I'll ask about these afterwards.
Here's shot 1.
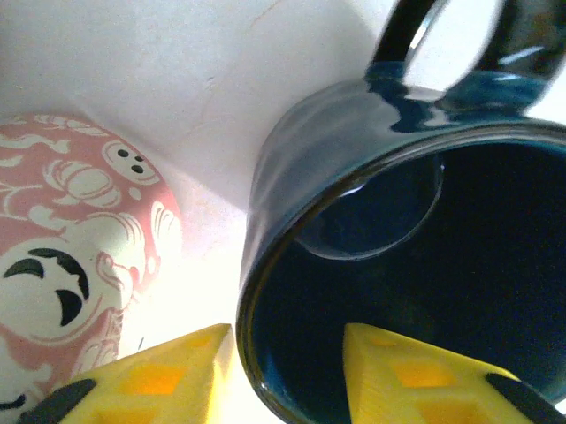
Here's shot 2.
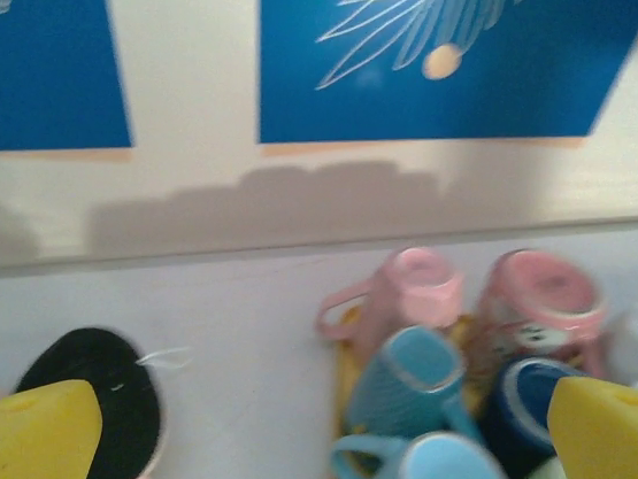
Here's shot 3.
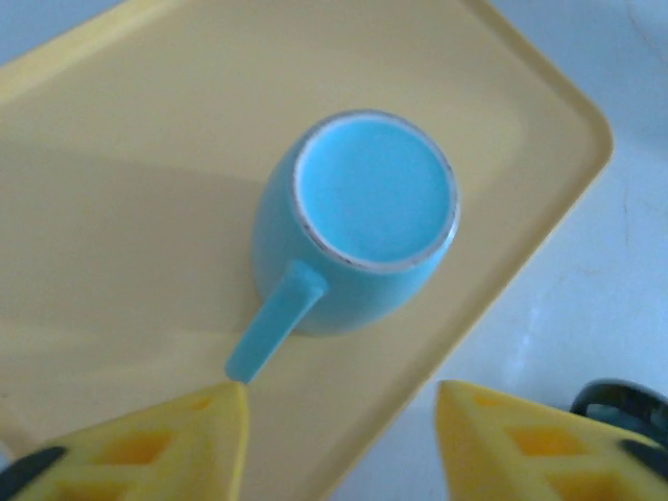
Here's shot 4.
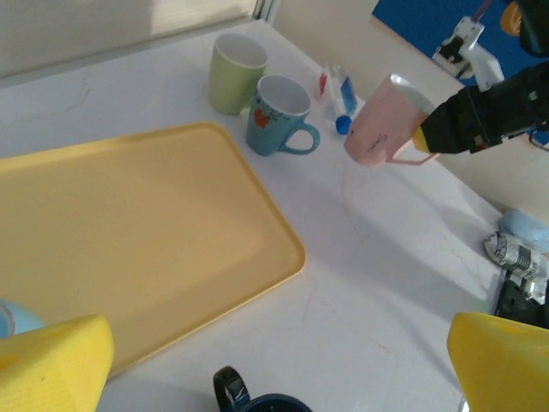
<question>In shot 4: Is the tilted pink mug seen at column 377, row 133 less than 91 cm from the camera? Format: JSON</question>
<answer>{"result": true}</answer>
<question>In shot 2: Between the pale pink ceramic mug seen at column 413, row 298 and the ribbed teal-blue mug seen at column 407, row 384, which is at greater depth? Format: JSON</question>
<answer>{"result": "pale pink ceramic mug"}</answer>
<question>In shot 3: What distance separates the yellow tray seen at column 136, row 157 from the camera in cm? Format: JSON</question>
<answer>{"result_cm": 22.3}</answer>
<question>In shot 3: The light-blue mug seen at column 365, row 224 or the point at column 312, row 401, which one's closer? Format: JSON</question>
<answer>{"result": "light-blue mug seen at column 365, row 224"}</answer>
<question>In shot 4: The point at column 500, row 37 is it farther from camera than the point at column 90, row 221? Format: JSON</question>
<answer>{"result": true}</answer>
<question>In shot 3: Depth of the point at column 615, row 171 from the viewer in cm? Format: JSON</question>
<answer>{"result_cm": 29.1}</answer>
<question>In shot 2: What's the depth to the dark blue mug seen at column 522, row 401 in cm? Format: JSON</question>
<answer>{"result_cm": 30.5}</answer>
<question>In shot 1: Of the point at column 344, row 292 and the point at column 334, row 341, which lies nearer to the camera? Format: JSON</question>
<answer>{"result": "point at column 334, row 341"}</answer>
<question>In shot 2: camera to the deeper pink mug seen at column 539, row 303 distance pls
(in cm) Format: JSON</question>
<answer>{"result_cm": 33.3}</answer>
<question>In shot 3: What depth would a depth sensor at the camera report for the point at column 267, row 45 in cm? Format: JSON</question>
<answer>{"result_cm": 25.8}</answer>
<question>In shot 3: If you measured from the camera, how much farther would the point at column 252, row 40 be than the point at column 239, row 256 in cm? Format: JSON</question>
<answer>{"result_cm": 3.5}</answer>
